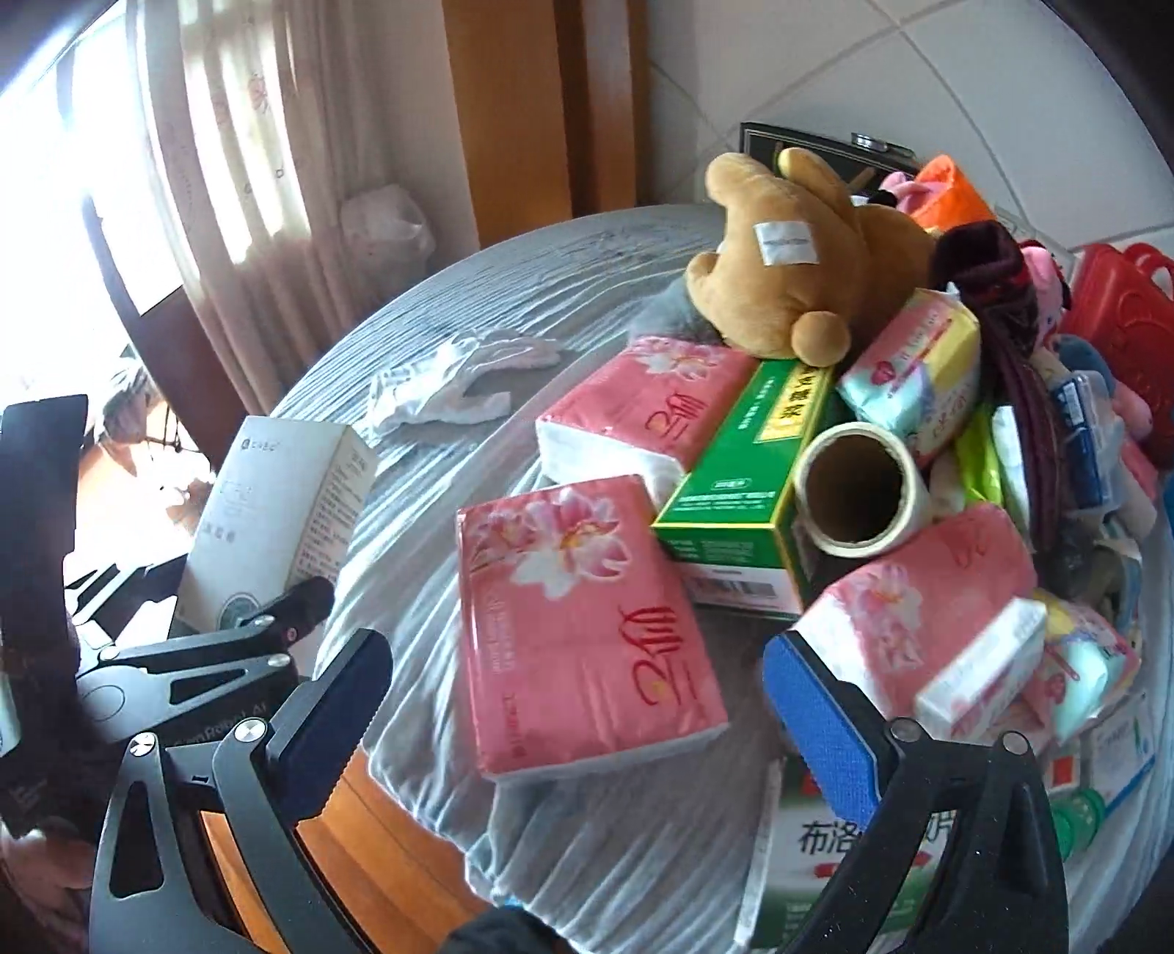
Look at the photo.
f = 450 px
Looking at this photo, what's the depth of the pink tissue pack at [580, 624]?
About 15.4 cm
Looking at this photo, what's the depth of the grey cloth-covered table at [514, 294]?
About 43.4 cm
will need to grip the pink tissue pack at [580, 624], how wide is it
About 8.5 cm
